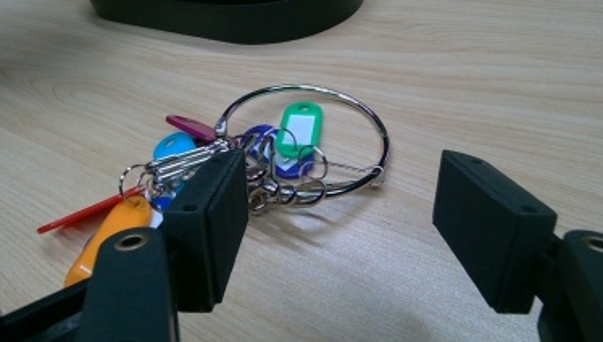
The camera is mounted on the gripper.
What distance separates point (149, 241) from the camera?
Approximately 2.6 inches.
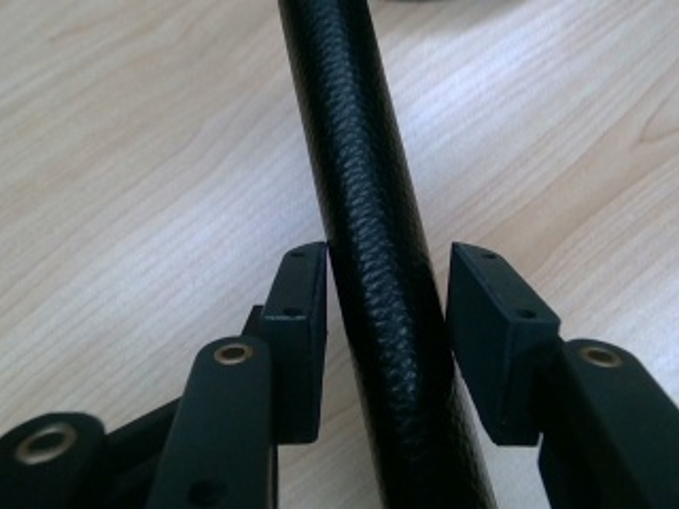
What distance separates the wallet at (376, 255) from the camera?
Approximately 3.9 inches.
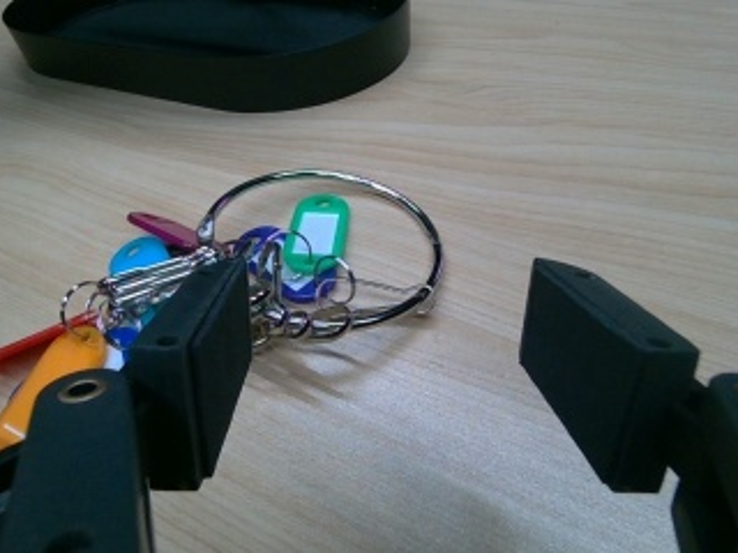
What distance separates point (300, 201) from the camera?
Approximately 8.0 inches.
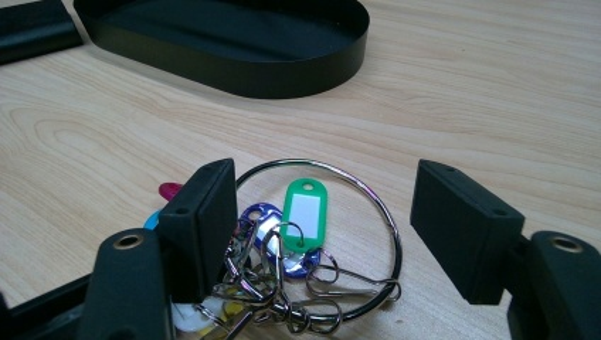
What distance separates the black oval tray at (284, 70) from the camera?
Approximately 8.3 inches.
